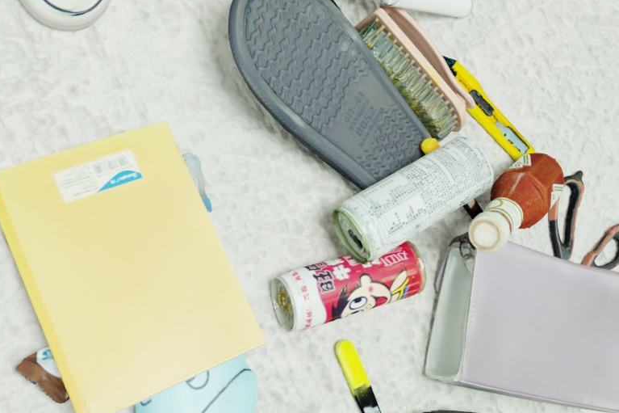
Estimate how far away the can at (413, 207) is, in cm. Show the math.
Opposite edges: (340, 241), (484, 156)
True size parallel to the image plane ≈ 15.1 cm
Apparent size = √((484 − 340)² + (241 − 156)²) = 167 px
Focal length ≈ 740 px
Distance from the camera = focal length × true size / apparent size = 740 × 15.1 / 167 = 66.9 cm
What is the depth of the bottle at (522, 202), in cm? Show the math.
Opposite edges: (473, 246), (557, 162)
True size parallel to the image plane ≈ 11.5 cm
Apparent size = √((557 − 473)² + (246 − 162)²) = 119 px
Distance from the camera = focal length × true size / apparent size = 740 × 11.5 / 119 = 71.5 cm
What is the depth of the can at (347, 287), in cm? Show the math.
Opposite edges: (273, 307), (423, 264)
True size parallel to the image plane ≈ 14.1 cm
Apparent size = √((423 − 273)² + (307 − 264)²) = 156 px
Distance from the camera = focal length × true size / apparent size = 740 × 14.1 / 156 = 66.9 cm
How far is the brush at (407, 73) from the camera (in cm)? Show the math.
Opposite edges: (374, 11), (461, 129)
True size parallel to the image plane ≈ 14.5 cm
Apparent size = √((461 − 374)² + (129 − 11)²) = 147 px
Distance from the camera = focal length × true size / apparent size = 740 × 14.5 / 147 = 73.0 cm
